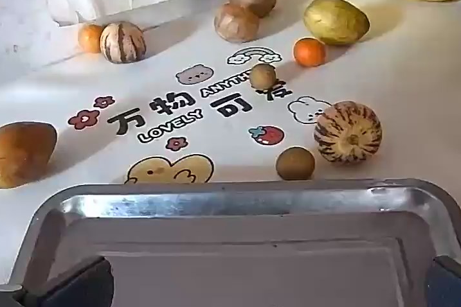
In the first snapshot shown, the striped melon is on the right.
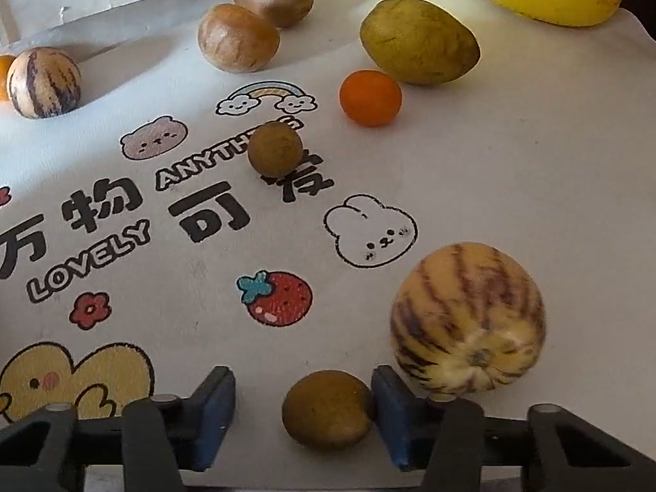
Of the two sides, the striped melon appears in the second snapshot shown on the right.
